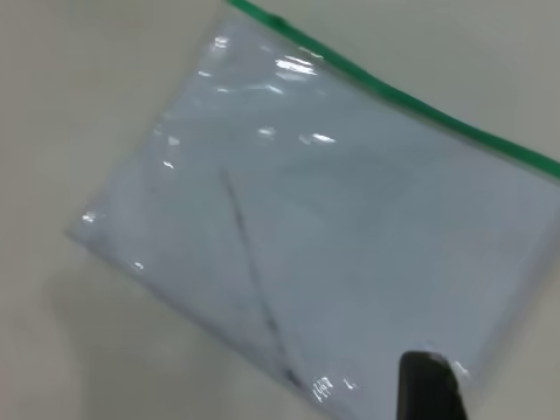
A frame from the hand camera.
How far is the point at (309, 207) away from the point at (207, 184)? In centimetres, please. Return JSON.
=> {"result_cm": 8.2}
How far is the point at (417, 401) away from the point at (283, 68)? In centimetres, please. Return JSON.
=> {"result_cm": 48.4}
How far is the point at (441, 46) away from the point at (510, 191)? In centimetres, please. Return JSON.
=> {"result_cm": 13.5}
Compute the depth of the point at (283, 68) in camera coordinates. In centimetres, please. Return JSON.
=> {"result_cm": 56.6}
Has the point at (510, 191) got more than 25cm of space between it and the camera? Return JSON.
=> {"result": true}
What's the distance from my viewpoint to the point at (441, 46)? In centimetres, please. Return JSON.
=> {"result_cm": 54.7}
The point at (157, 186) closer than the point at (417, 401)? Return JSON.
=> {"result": false}
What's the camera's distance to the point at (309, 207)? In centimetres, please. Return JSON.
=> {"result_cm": 50.7}
